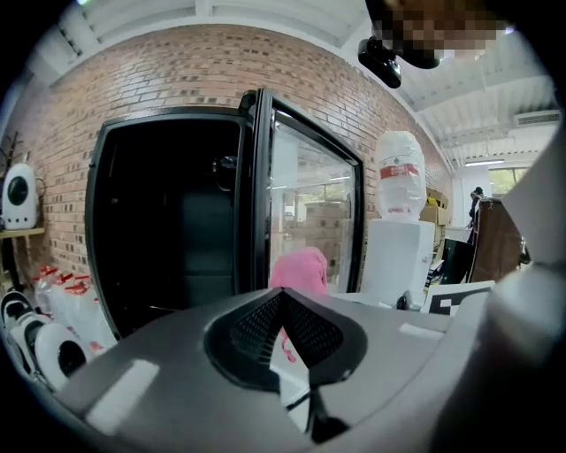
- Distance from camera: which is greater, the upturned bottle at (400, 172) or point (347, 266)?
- the upturned bottle at (400, 172)
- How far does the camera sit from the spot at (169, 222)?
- 16.8 inches
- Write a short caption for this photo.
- Gripper facing an open black cabinet by a brick wall
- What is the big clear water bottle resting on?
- a white water dispenser
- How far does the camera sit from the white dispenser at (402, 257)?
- 18.4 inches
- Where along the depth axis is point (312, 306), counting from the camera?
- 3.0 inches
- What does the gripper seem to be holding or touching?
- a pink cloth
